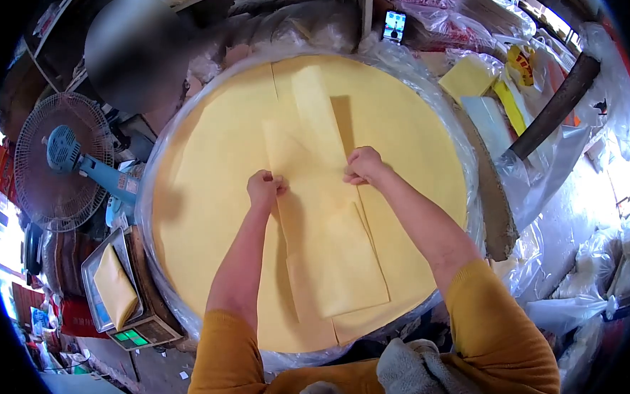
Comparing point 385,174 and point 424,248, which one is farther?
point 385,174

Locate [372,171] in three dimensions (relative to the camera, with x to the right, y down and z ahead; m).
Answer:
(0.104, -0.046, 0.391)

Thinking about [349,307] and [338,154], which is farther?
[338,154]

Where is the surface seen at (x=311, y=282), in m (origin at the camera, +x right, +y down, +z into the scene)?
(-0.007, 0.177, 0.433)

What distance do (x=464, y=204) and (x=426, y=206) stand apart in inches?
8.59

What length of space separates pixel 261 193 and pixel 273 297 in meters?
0.220

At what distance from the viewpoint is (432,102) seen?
53.2 cm

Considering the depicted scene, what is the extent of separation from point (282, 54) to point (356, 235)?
615mm

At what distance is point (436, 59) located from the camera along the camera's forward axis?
531 mm

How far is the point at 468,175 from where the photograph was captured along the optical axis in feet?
1.432

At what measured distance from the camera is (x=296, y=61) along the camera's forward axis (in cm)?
61.2

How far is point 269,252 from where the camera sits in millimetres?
471

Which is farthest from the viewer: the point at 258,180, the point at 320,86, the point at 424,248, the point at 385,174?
the point at 320,86

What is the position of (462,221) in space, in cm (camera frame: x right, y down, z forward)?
(34.3, 6.1, 42.9)

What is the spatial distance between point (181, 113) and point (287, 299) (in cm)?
63.5

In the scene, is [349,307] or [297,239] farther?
[297,239]

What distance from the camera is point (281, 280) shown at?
17.31 inches

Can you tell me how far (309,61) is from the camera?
601 millimetres

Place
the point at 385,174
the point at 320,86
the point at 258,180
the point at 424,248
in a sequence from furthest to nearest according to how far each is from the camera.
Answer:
the point at 320,86 → the point at 258,180 → the point at 385,174 → the point at 424,248

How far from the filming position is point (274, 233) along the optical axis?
1.598 feet

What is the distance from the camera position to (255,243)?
0.370 m

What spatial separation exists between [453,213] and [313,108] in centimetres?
42.9

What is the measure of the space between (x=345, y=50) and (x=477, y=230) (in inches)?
26.54
